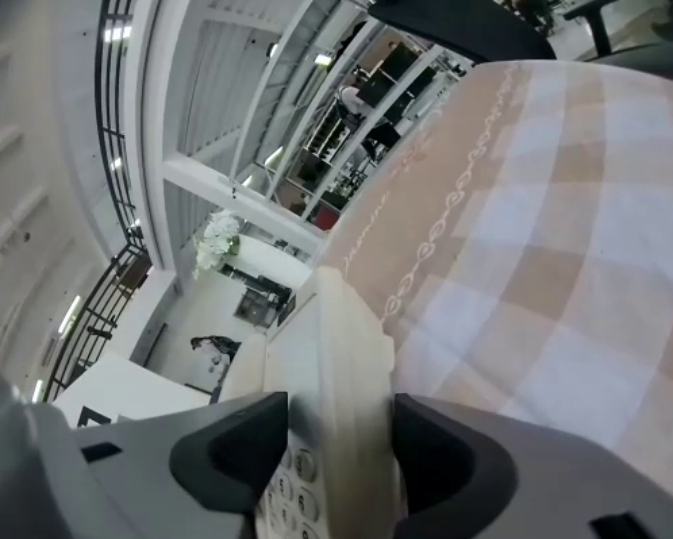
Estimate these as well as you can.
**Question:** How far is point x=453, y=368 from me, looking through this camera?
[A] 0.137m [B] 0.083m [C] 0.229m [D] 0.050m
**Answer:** [B] 0.083m

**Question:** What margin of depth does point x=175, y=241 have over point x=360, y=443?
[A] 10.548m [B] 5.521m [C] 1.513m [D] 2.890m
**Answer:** [D] 2.890m

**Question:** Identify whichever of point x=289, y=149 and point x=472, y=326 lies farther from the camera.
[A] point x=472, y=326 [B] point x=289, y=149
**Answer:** [B] point x=289, y=149

